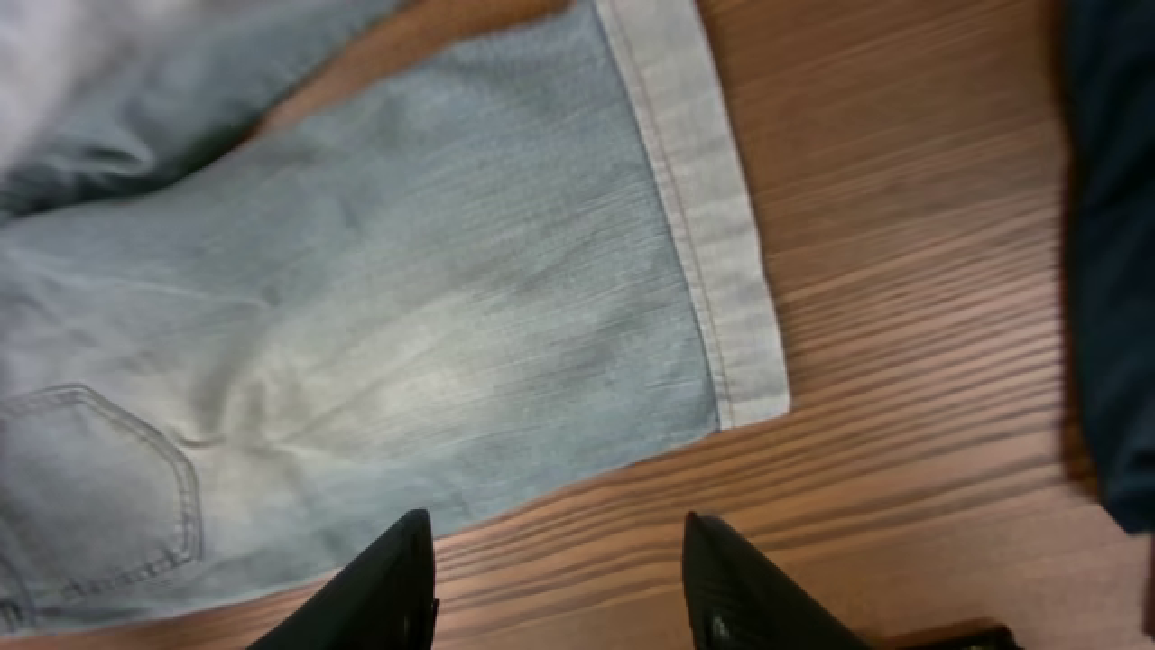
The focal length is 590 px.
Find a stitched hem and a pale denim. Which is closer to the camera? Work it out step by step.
Stitched hem: pixel (656, 35), depth ≈ 23.1 cm
Pale denim: pixel (423, 309), depth ≈ 27.9 cm
Comparison: 23.1 < 27.9
Answer: stitched hem
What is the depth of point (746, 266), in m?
0.257
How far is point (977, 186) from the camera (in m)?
0.240
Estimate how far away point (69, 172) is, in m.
0.269
